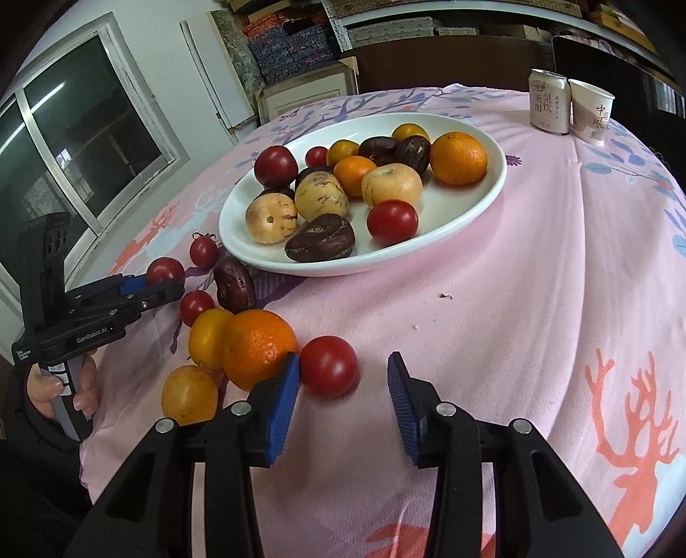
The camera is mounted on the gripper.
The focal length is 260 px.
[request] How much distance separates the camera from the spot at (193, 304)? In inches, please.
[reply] About 6.9 inches.
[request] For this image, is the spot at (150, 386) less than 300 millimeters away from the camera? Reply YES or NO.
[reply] YES
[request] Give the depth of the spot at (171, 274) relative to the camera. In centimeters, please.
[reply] 20.1 centimeters from the camera.
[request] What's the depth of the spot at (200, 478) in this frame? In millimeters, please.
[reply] Approximately 112 millimeters.
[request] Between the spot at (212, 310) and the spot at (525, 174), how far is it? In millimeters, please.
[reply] It's about 285 millimeters.
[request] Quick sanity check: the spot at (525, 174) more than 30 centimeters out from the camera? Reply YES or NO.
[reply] NO
